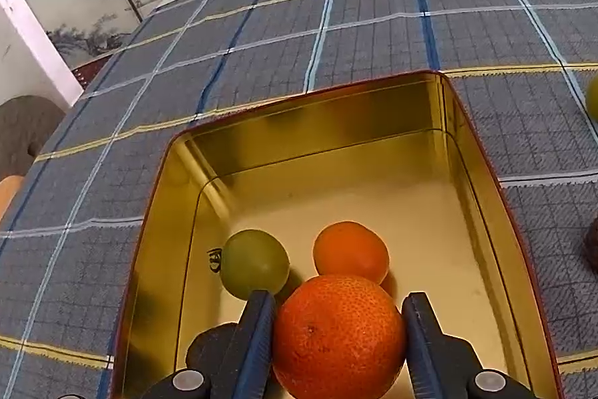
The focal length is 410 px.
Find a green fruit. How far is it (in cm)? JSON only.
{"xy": [254, 262], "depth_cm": 19.5}
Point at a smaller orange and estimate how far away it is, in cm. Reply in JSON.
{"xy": [351, 251], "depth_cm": 18.8}
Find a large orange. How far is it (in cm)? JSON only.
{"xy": [338, 343], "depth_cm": 9.7}
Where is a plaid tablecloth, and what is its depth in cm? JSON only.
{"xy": [401, 23], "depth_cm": 36.3}
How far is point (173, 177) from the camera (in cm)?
23.9
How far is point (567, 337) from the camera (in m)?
0.161
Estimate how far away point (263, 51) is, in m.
0.389
